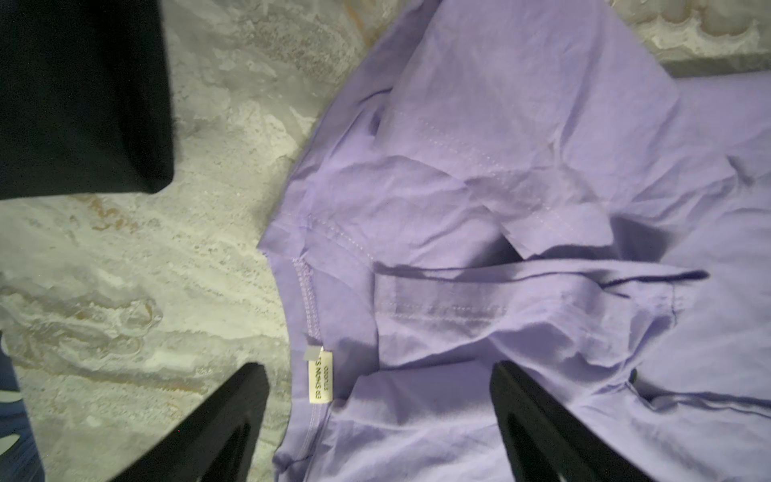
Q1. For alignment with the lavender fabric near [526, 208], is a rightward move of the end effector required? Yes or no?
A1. Yes.

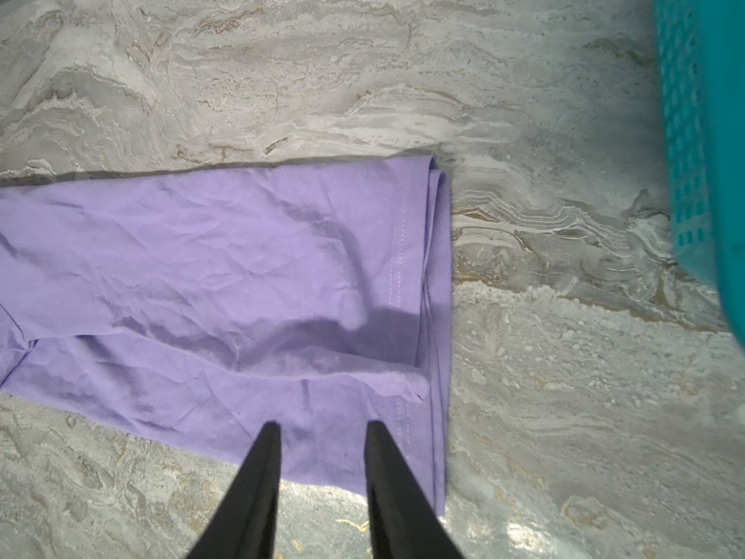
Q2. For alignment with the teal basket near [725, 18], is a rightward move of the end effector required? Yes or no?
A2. Yes.

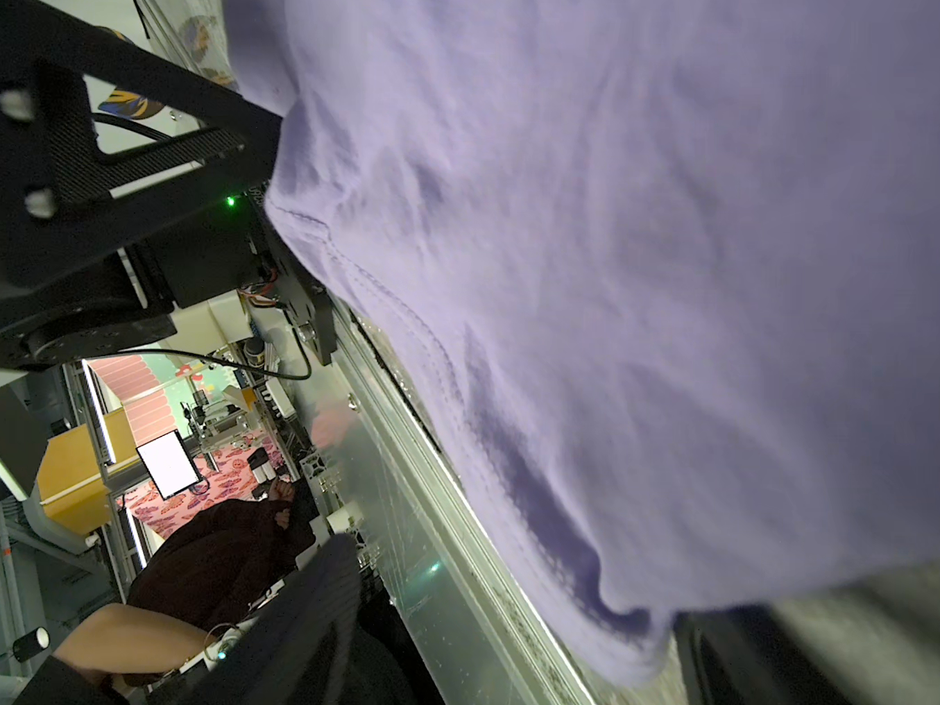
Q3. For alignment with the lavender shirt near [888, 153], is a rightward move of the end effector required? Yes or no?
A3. Yes.

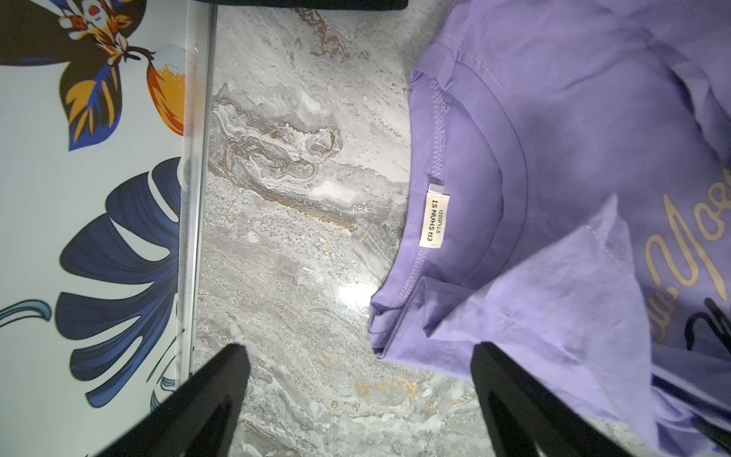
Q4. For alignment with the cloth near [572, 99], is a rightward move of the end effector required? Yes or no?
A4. Yes.

